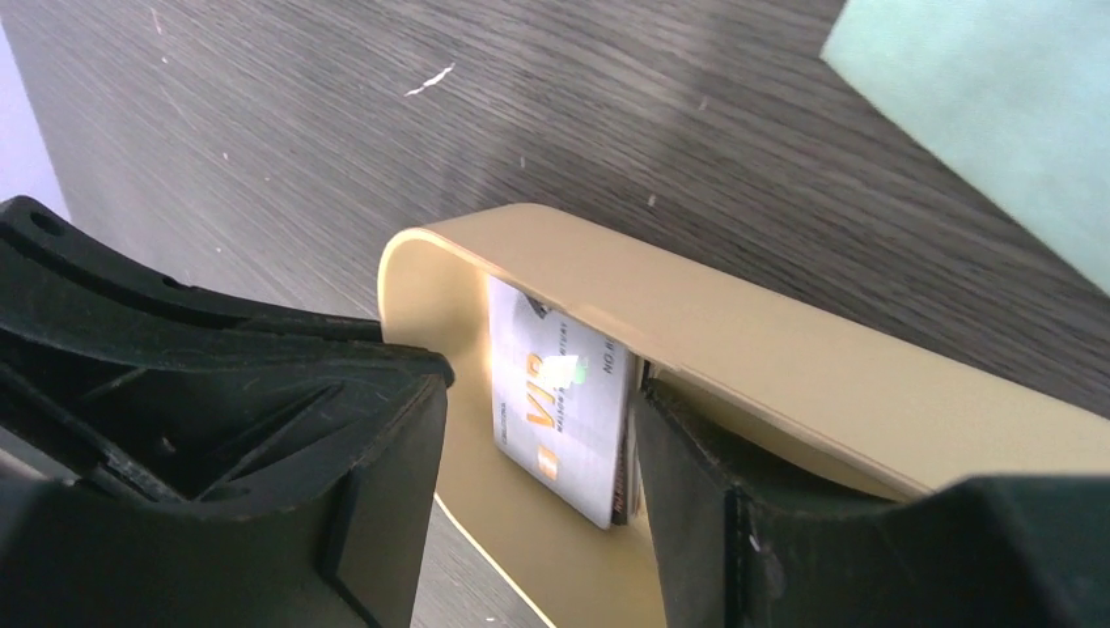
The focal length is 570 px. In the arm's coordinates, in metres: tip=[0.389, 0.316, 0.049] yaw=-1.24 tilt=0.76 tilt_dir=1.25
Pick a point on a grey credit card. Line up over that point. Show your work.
Grey credit card: pixel (564, 372)
Where the gripper would land: (561, 372)
Error right in the image: about 0.001 m
Error up in the image: about 0.001 m
Image right, in the arm's axes = (cos(yaw), sin(yaw)) = (cos(-1.24), sin(-1.24)) = (0.325, -0.946)
Image up, in the arm's axes = (-sin(yaw), cos(yaw)) = (0.946, 0.325)
Move = error right * image right + error up * image up = 0.001 * (0.325, -0.946) + 0.001 * (0.946, 0.325) = (0.001, -0.001) m
New position = tip + move = (0.389, 0.316) + (0.001, -0.001) = (0.390, 0.315) m
Length of the move = sqrt(0.001^2 + (-0.001)^2) = 0.001 m
Already lined up (within 0.02 m)? 0.001 < 0.02, so yes
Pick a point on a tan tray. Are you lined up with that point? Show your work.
Tan tray: pixel (876, 412)
Where the gripper would land: (561, 372)
Error right in the image: about 0.076 m
Error up in the image: about 0.025 m (as if seen from straight overhead; perspective puts the point's pixel below the landing spot)
Image right, in the arm's axes = (cos(yaw), sin(yaw)) = (cos(-1.24), sin(-1.24)) = (0.325, -0.946)
Image up, in the arm's axes = (-sin(yaw), cos(yaw)) = (0.946, 0.325)
Move = error right * image right + error up * image up = 0.076 * (0.325, -0.946) + 0.025 * (0.946, 0.325) = (0.048, -0.064) m
New position = tip + move = (0.389, 0.316) + (0.048, -0.064) = (0.437, 0.252) m
Length of the move = sqrt(0.048^2 + (-0.064)^2) = 0.080 m
Lined up (within 0.02 m)? 0.080 >= 0.02, so no
